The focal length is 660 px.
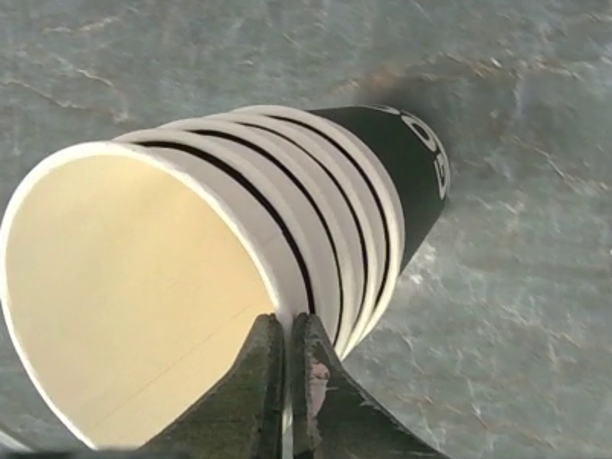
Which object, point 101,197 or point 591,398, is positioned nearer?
point 101,197

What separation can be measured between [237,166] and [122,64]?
0.248 meters

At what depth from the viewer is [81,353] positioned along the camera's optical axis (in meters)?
0.186

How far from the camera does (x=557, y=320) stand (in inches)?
11.81

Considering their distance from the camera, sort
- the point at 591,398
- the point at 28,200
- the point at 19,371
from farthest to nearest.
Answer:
the point at 19,371, the point at 591,398, the point at 28,200

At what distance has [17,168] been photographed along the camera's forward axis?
42.7 centimetres

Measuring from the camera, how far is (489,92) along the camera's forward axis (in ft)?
0.950

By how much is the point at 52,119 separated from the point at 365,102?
20.3cm

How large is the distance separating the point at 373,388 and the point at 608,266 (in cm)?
13.4

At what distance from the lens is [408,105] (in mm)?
307

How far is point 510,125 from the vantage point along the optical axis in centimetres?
28.9

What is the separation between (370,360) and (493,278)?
0.081 meters

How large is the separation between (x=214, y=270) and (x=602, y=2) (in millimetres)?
185

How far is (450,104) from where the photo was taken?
0.298m

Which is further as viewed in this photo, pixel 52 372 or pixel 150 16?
pixel 150 16

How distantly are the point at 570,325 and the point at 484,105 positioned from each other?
0.106 m

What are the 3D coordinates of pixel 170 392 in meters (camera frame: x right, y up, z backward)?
(-0.041, -0.049, -0.197)

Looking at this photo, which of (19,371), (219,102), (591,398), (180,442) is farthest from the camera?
(19,371)

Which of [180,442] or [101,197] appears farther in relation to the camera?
[101,197]

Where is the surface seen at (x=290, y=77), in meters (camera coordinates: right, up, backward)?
(-0.008, 0.075, -0.328)

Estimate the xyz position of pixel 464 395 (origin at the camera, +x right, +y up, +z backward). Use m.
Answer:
(0.079, -0.083, -0.329)

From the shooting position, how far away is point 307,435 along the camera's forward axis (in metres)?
0.083

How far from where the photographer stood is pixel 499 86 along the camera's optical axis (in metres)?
0.287
